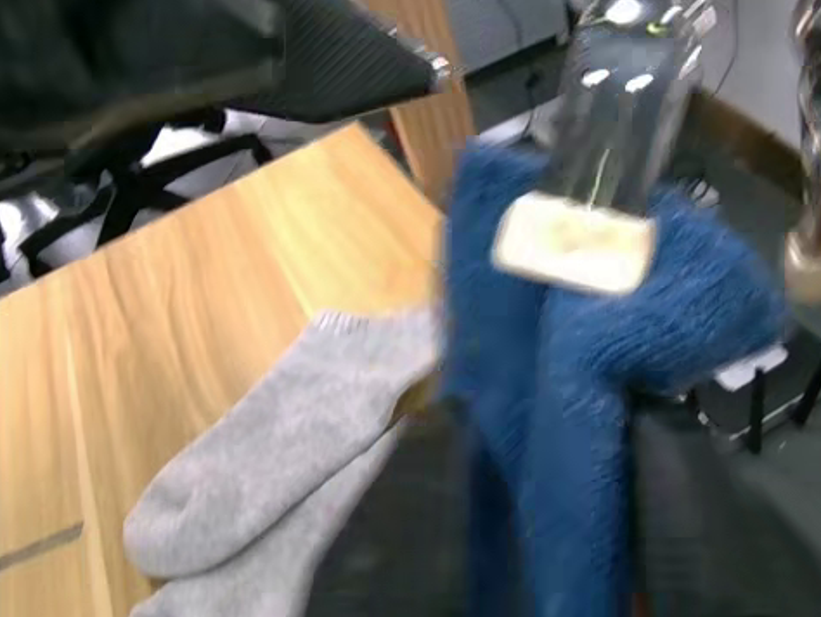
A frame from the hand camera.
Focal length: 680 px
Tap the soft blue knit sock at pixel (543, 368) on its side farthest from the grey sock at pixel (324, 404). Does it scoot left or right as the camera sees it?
Left.
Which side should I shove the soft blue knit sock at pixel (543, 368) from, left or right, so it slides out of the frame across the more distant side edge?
Right.
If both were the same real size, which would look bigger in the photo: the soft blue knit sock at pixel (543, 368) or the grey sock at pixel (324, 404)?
The soft blue knit sock.
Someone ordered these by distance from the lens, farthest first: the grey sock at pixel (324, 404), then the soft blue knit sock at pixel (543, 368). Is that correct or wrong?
Correct.
